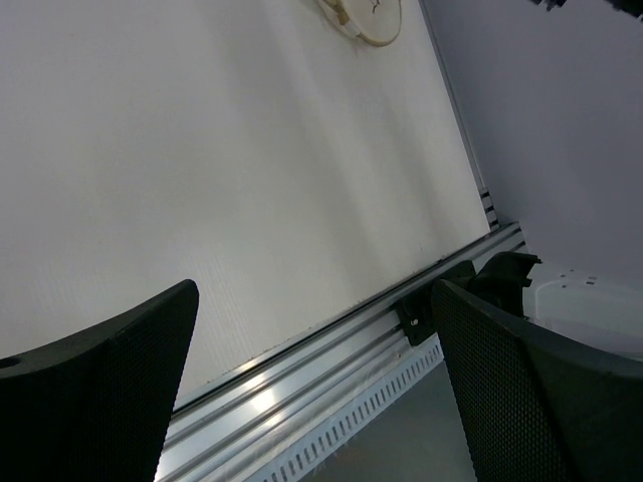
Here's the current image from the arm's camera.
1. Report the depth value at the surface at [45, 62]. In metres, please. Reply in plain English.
The surface at [45, 62] appears at a camera distance of 0.349 m.
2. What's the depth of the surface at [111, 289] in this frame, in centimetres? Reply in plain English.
From the lens, the surface at [111, 289] is about 35.1 cm away.
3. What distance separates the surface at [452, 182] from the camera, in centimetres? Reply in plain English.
Looking through the camera, the surface at [452, 182] is about 69.0 cm away.
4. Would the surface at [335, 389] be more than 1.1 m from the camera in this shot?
No.
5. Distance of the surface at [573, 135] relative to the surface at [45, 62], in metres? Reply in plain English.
In the real scene, the surface at [45, 62] and the surface at [573, 135] are separated by 0.763 m, point to point.
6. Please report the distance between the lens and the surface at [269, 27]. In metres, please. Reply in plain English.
From where the picture was taken, the surface at [269, 27] is about 0.505 m away.
